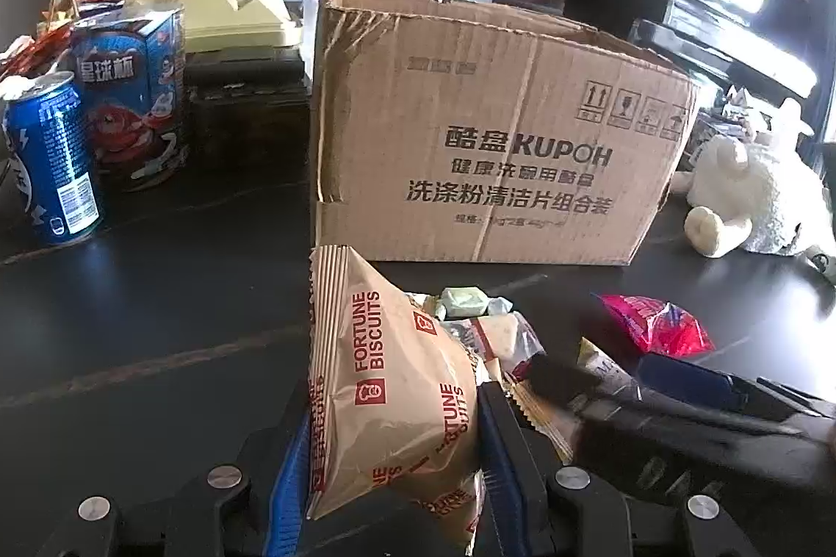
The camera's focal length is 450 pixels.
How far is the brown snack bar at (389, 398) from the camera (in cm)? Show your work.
Real size ≈ 3.9 cm
Opposite edges: (310, 398), (476, 399)
Size in pixels = √((476 − 310)² + (399 − 398)²) = 166 px
Distance = focal length × real size / size in pixels = 450 × 3.9 / 166 = 10.6 cm
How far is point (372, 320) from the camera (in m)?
0.11
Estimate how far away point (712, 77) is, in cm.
136.0
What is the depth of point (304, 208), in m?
0.32
